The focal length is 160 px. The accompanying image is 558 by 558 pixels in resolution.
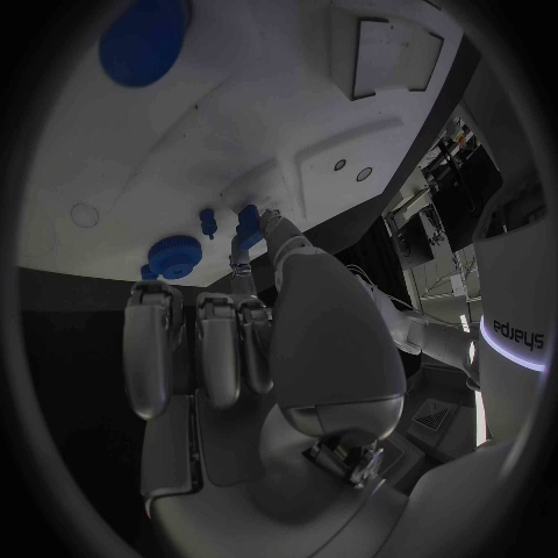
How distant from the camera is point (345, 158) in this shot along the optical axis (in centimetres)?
12.1

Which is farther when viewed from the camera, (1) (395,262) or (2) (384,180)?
(1) (395,262)

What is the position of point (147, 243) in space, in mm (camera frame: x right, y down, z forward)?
(-126, -27, 118)

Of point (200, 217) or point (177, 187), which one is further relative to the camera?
point (200, 217)

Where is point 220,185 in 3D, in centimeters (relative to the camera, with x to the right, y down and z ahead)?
(-4.4, -5.8, 10.9)

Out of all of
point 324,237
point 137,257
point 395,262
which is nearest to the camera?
point 137,257

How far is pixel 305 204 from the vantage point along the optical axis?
0.17m

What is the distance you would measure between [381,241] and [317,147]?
1.44 m

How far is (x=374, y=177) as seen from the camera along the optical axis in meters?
0.17

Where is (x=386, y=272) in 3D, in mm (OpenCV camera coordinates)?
(957, -38, 1149)

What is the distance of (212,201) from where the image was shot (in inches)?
4.75

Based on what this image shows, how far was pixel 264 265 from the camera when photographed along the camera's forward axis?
1.217ft

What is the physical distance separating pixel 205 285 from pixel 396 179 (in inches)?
16.26

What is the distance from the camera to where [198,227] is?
141mm

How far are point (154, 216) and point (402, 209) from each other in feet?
5.63

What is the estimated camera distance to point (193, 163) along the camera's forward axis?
0.265 ft

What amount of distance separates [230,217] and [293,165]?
7.6cm

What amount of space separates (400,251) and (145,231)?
5.431ft

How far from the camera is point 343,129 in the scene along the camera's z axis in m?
0.10

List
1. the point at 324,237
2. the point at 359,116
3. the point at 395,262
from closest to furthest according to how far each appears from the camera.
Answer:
the point at 359,116 < the point at 324,237 < the point at 395,262

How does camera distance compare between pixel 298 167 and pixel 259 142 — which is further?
pixel 298 167

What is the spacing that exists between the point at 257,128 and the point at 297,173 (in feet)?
0.19

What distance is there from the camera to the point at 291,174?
5.00 inches
